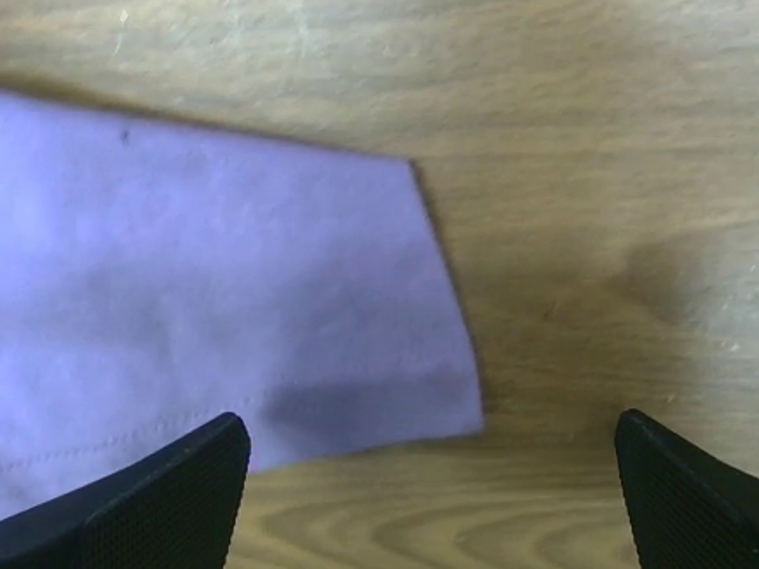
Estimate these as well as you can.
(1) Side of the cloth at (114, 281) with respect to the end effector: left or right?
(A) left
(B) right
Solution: (A) left
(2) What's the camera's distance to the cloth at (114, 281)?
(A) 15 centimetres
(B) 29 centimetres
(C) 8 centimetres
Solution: (A) 15 centimetres
